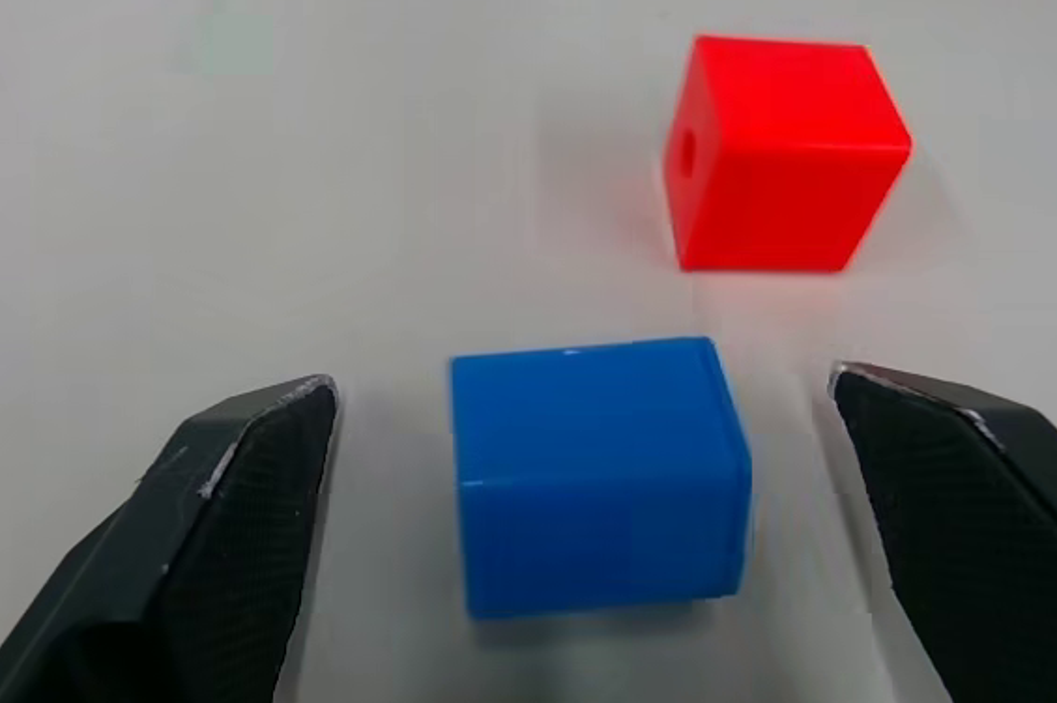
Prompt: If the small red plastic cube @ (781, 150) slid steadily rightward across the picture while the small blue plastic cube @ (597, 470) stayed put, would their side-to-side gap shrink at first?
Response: no

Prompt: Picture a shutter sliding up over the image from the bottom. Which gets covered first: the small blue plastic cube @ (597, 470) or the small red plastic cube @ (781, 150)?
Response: the small blue plastic cube

